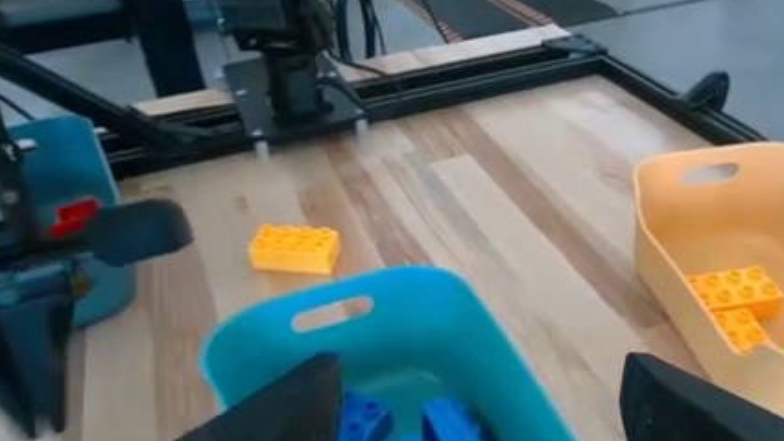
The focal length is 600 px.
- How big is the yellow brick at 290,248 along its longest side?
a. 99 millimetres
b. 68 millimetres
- b
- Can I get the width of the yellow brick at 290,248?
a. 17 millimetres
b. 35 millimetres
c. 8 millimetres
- b
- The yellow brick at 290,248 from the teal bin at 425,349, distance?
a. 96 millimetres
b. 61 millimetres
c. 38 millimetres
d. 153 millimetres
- d
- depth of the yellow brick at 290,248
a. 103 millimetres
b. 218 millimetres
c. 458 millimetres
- c
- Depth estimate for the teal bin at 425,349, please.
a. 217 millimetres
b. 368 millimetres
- b
